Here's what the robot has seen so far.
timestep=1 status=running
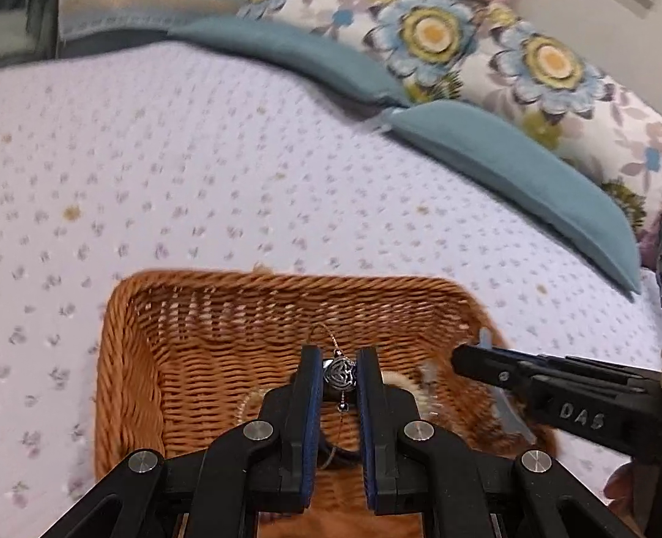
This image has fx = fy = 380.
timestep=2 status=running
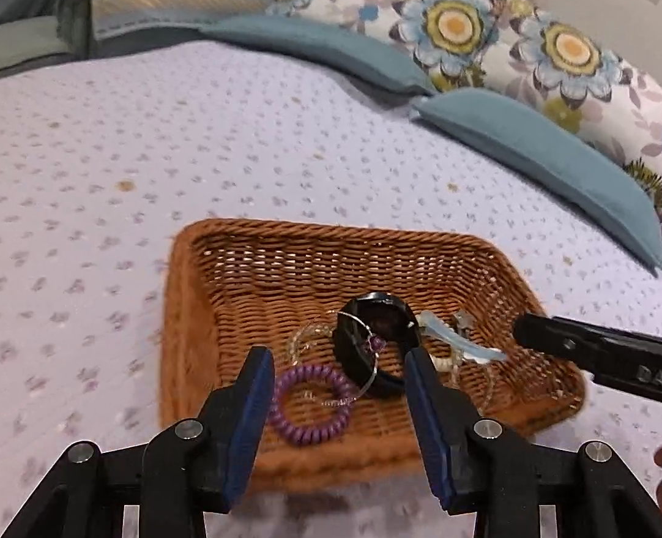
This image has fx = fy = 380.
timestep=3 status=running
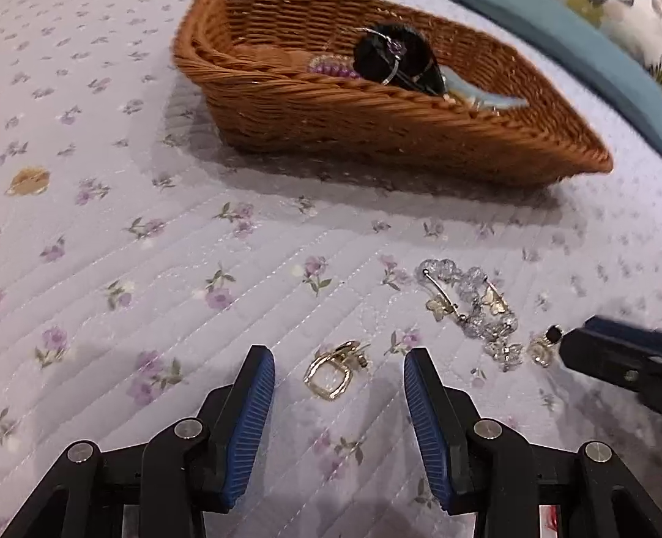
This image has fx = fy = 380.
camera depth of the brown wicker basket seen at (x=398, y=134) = 180mm
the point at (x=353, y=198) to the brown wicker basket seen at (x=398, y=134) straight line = 40mm
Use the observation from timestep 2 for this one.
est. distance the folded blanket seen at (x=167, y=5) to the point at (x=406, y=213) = 923mm
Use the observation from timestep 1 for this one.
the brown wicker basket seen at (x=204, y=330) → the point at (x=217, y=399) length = 51mm
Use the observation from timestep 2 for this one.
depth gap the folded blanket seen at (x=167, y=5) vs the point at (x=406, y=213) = 317mm
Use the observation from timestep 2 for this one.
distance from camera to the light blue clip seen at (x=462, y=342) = 270mm
